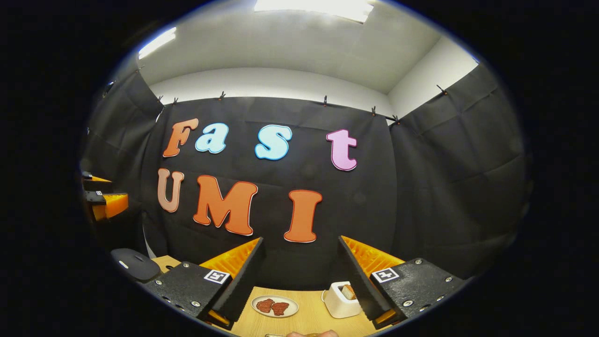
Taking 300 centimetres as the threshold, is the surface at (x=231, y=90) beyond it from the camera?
no
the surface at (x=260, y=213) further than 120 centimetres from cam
no
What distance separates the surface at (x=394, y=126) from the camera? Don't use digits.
one hundred eighteen centimetres
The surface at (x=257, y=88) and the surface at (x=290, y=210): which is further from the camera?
the surface at (x=257, y=88)
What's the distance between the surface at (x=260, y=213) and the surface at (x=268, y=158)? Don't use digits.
thirty-three centimetres
